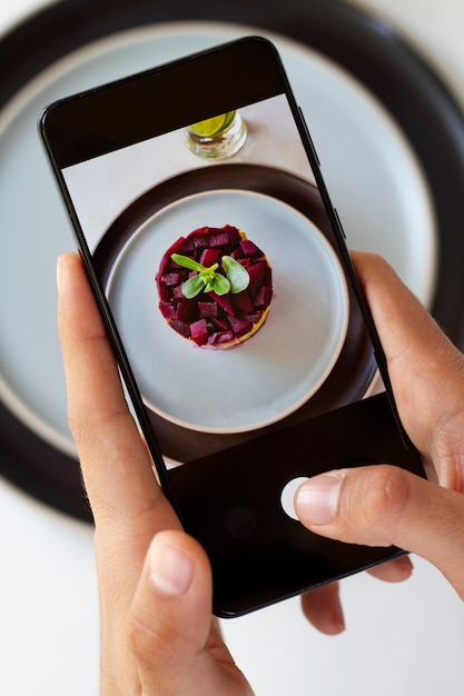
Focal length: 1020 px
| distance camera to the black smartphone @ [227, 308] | 29.7cm |
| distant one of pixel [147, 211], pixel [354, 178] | pixel [354, 178] |
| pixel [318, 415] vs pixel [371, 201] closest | pixel [318, 415] |
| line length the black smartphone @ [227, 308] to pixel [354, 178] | 9.2cm |
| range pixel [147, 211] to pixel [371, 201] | 9.3cm |
